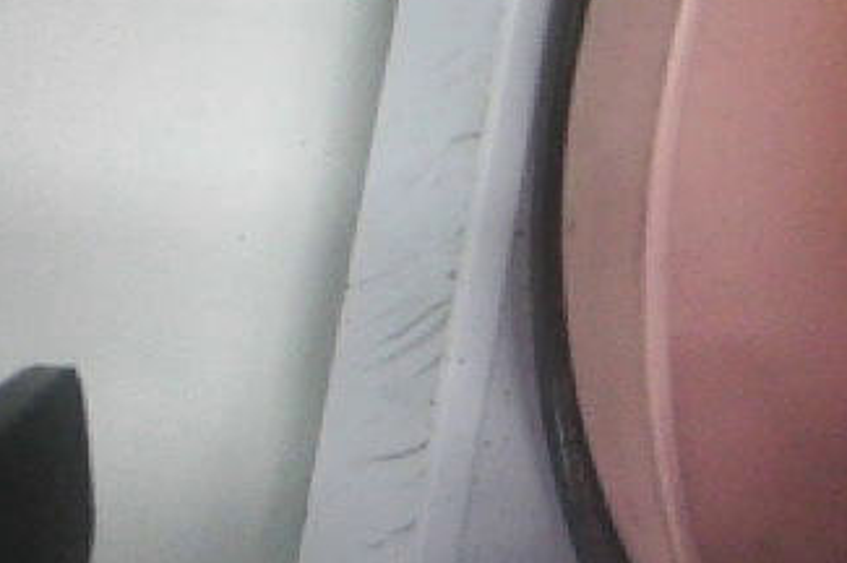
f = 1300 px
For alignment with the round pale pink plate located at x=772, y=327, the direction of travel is right.
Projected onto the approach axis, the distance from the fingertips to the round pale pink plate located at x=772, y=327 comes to 74 millimetres.
